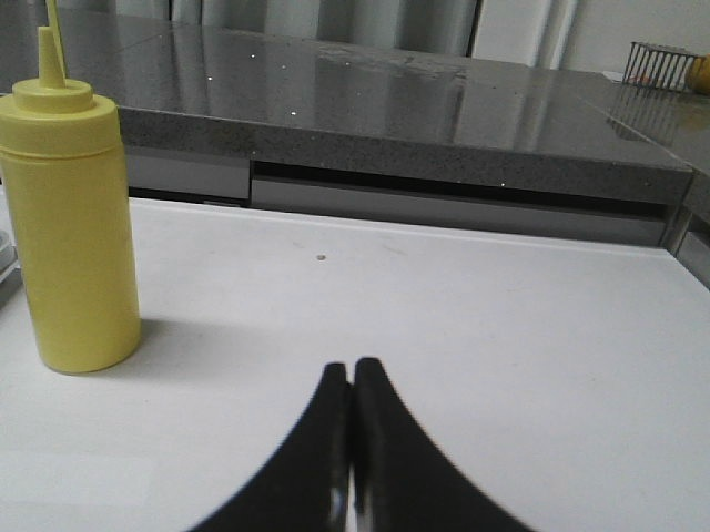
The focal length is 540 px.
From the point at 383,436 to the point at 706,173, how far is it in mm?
591

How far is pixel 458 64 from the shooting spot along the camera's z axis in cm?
100.0

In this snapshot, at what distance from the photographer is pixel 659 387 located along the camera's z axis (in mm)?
396

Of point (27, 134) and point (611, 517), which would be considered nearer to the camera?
point (27, 134)

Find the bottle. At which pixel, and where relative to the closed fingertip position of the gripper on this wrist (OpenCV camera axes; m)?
[70, 227], offset (-0.151, -0.045, 0.174)

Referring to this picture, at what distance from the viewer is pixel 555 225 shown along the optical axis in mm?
601

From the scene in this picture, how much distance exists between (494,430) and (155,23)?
96.3cm

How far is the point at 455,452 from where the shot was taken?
1.055 ft

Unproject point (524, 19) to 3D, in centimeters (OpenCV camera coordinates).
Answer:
(33.0, -44.8, 105.3)

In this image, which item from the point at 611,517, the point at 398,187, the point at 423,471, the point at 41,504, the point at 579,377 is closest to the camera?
the point at 423,471

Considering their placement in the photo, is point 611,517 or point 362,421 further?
point 611,517

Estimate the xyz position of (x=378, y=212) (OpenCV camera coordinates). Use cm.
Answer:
(3.0, -4.5, 59.5)

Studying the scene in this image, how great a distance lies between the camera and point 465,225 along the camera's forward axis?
601mm

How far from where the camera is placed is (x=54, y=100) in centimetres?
27.3

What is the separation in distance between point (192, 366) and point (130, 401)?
0.04 meters

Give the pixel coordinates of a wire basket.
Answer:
(665, 65)

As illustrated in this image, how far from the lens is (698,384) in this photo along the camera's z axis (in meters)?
0.40

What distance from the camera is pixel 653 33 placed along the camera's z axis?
1.07 metres

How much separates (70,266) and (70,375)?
80 mm
